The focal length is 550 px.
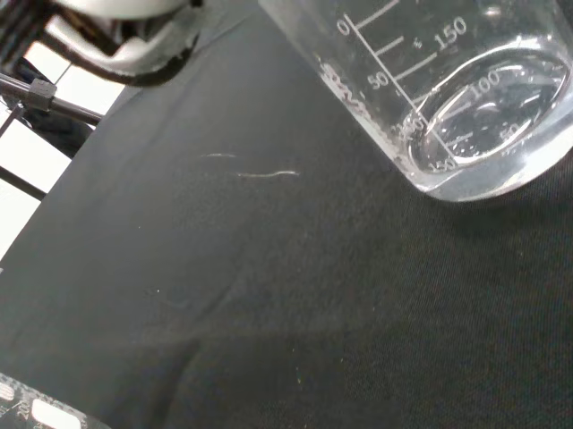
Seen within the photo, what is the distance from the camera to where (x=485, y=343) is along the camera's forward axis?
14.0 centimetres

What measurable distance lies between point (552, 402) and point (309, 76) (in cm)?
25.2

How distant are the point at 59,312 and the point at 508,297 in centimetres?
31.9

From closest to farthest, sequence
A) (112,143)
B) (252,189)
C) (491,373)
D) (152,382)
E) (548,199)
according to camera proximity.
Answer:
(491,373) → (548,199) → (152,382) → (252,189) → (112,143)

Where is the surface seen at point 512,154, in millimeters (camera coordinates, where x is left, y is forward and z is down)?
(-64, 158, -18)

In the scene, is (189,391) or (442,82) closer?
(442,82)

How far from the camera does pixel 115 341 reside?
289 millimetres

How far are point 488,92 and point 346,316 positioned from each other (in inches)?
3.24

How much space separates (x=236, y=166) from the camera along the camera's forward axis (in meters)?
0.326

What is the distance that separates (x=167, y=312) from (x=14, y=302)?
0.267 m

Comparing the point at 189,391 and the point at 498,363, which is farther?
the point at 189,391

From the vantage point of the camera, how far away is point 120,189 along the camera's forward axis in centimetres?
46.7

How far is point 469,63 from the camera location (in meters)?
0.142

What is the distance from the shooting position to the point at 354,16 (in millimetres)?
135

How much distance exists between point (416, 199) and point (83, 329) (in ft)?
0.746

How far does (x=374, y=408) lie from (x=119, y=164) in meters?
0.426

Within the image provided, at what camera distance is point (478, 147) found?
0.515 ft

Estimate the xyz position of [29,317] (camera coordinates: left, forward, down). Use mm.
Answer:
(195, 416, 77)

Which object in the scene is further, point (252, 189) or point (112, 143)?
point (112, 143)

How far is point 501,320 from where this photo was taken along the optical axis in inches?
5.57

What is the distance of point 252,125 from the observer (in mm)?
350

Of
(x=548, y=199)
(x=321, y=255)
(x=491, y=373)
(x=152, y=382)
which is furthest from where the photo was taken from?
(x=152, y=382)

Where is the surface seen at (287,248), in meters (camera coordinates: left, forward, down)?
(0.000, 0.231, 0.014)
